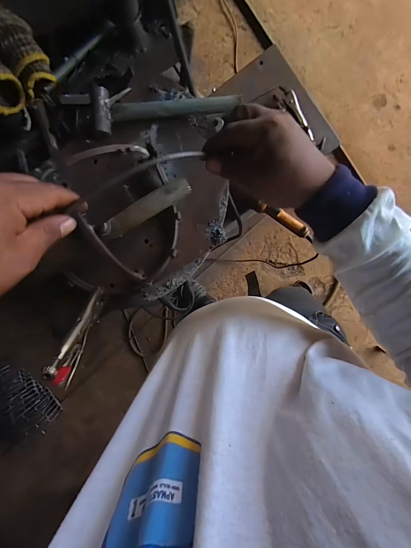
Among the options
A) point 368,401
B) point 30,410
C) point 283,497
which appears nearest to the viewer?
point 283,497

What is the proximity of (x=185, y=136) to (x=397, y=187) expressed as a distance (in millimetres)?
1216

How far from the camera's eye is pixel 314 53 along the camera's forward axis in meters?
1.260

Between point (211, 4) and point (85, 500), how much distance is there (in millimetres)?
1812

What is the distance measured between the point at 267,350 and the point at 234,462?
0.370ft

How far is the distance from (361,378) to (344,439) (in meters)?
0.083

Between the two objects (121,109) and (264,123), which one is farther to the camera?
(121,109)

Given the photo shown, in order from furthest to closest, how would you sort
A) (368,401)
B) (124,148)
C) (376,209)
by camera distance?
(124,148)
(376,209)
(368,401)

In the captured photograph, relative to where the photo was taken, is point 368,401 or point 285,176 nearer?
point 368,401

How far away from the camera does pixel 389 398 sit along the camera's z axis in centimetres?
20.9

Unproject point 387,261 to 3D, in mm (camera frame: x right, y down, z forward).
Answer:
(171, -12, 252)

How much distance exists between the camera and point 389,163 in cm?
124.4

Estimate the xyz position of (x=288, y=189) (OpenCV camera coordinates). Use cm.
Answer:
(8.1, -8.3, 26.1)

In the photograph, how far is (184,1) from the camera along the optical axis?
130.0 centimetres

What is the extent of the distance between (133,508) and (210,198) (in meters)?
0.394

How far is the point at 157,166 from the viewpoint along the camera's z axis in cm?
43.1

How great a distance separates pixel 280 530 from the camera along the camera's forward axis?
14.6 cm

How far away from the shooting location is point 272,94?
2.364ft

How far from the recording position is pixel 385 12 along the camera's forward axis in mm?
1300

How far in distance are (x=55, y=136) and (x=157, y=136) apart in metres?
0.191

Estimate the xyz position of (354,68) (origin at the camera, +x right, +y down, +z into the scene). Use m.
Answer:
(0.697, -0.960, 1.253)

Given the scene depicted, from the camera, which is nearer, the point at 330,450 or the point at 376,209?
the point at 330,450

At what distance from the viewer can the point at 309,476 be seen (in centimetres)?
15.8
